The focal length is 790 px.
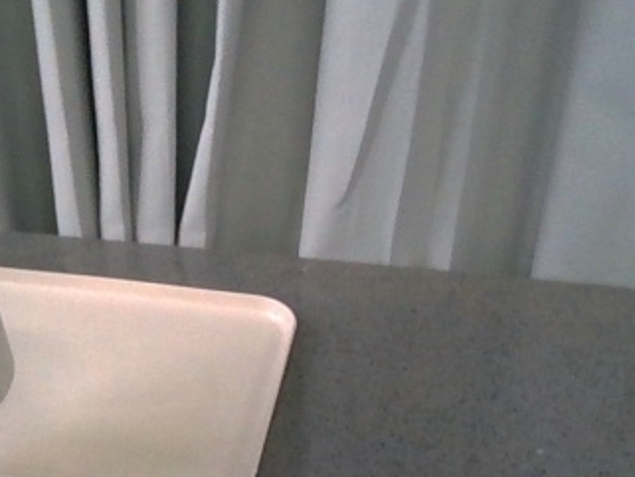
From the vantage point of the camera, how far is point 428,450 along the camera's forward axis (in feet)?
1.538

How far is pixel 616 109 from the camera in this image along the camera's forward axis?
592 millimetres

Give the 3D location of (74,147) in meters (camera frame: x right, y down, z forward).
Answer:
(-0.206, -0.077, 0.660)

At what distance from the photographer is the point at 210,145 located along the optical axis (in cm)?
64.5

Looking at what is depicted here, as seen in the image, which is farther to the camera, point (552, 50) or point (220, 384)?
point (552, 50)

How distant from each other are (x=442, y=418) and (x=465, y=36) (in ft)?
0.874

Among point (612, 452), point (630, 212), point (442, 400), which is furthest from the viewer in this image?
point (630, 212)

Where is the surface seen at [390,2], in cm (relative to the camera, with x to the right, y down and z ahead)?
(4.7, -15.5, 55.7)

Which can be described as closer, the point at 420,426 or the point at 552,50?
the point at 420,426

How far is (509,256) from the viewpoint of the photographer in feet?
2.267

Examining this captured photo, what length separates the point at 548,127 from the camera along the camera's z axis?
0.629m

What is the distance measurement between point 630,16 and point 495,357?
24.0 cm

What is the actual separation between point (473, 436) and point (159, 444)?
19.1cm

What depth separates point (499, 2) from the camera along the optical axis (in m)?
0.575

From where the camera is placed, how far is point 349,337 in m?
0.578

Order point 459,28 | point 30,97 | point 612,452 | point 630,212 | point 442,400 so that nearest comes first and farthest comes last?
1. point 612,452
2. point 442,400
3. point 459,28
4. point 630,212
5. point 30,97

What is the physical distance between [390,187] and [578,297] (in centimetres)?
17.4

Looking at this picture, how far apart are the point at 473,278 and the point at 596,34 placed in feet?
0.668

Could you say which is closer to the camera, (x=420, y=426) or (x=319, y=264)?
(x=420, y=426)

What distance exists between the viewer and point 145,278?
64.3cm

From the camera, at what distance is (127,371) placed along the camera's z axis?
520 mm

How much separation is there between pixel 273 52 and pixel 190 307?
20.7 centimetres

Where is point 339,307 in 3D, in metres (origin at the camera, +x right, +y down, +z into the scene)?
(0.016, 0.055, 0.617)
